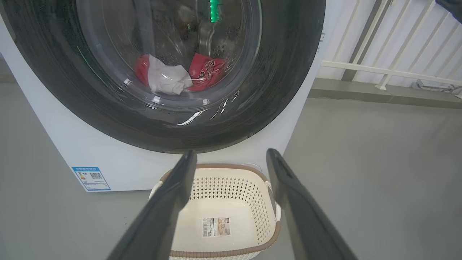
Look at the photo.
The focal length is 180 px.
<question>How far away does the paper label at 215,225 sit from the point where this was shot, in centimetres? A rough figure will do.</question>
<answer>53</answer>
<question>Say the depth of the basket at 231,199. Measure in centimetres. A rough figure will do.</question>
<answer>59</answer>
